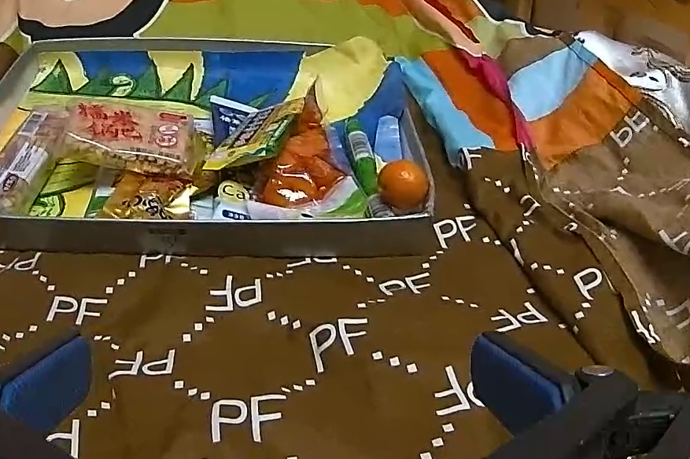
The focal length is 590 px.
Prompt: Can I get the width of the small orange fruit? Round it.
Response: 3 centimetres

Prompt: Depth of the shallow grey metal tray from the viewer?
(1) 37 centimetres
(2) 24 centimetres
Response: 1

Prompt: The shallow grey metal tray at (394, 236) to the small orange fruit at (403, 182), how far?
(1) 2 centimetres
(2) 6 centimetres
(3) 12 centimetres
(4) 4 centimetres
Response: 4

